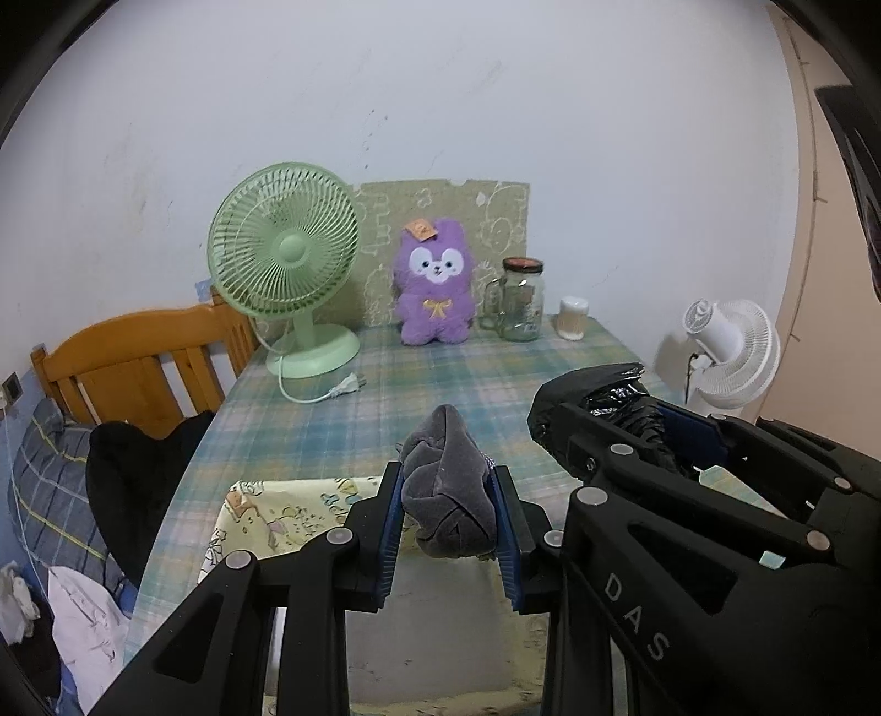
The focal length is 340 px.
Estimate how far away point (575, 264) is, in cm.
64.7
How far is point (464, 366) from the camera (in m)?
0.52
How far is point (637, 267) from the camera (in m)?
0.66
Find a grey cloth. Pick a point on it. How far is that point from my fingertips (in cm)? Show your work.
Where the fingertips would meet: pixel (443, 473), depth ≈ 13.1 cm
Grey cloth: pixel (445, 468), depth ≈ 10.2 cm
Ahead = object depth − fingertip depth = 10.2 − 13.1 = -2.9 cm
Right of the fingertips ≈ 0.1 cm
Down from the fingertips ≈ -0.9 cm
Distance = √(ahead² + right² + down²) = √((-2.9)² + 0.1² + (-0.9)²) = 3.0 cm
